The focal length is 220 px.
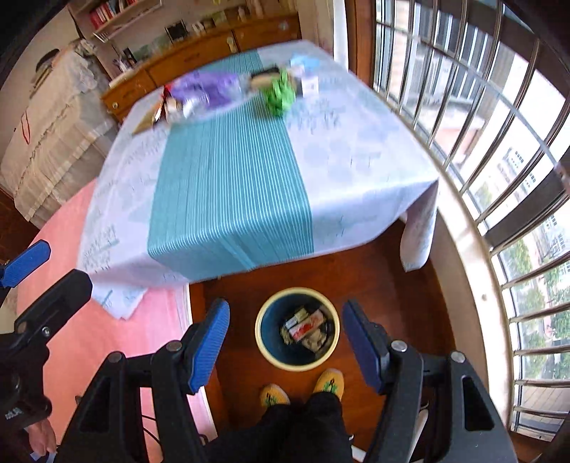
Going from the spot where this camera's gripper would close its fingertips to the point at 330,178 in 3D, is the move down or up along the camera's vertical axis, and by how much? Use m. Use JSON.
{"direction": "up", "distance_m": 0.117}

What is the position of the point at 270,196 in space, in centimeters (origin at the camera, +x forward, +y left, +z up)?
(25.6, 1.9, 5.9)

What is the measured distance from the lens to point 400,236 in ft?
2.843

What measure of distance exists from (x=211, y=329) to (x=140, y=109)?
74.1 centimetres

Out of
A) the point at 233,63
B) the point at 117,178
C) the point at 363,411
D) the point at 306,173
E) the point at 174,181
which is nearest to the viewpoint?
the point at 306,173

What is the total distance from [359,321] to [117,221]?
1.299 ft

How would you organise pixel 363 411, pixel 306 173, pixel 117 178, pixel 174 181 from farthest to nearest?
1. pixel 363 411
2. pixel 117 178
3. pixel 174 181
4. pixel 306 173

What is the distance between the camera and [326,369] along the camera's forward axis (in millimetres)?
728

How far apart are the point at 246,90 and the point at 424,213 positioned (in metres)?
0.417

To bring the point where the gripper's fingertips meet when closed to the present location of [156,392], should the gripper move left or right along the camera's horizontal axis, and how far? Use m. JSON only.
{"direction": "left", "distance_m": 0.042}

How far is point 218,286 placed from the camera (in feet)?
2.957

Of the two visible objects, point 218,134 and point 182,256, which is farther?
point 218,134

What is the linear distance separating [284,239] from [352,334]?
206 millimetres

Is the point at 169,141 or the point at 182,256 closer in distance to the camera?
the point at 182,256

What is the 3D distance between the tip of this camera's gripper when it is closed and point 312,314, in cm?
67.2

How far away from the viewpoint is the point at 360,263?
856mm

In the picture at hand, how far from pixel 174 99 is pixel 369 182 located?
1.423 feet

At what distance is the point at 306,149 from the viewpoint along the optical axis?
0.276 meters

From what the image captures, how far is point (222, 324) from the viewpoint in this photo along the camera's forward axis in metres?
0.107

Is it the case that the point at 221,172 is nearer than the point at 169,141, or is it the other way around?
the point at 221,172

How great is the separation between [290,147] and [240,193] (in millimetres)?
96

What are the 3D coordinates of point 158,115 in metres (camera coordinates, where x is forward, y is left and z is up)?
(0.382, 0.301, 0.306)

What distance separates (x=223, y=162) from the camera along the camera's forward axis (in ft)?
0.962

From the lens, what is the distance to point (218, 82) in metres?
0.314

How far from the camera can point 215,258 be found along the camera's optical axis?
0.303 meters

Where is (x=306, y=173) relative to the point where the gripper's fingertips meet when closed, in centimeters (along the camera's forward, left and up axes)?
(13.1, -2.5, 12.6)

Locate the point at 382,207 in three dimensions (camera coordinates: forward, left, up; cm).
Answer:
(27.1, -13.1, 5.1)
